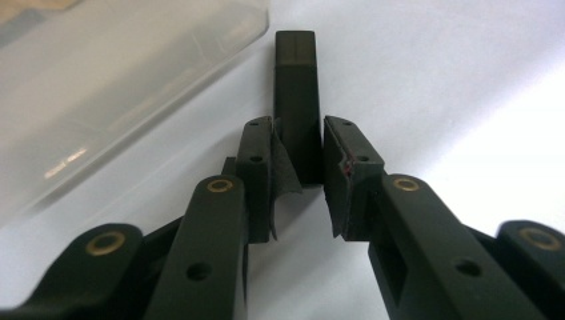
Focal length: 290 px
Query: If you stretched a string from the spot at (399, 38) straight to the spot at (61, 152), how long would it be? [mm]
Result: Approx. 148 mm.
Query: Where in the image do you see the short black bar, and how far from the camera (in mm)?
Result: (297, 74), 104 mm
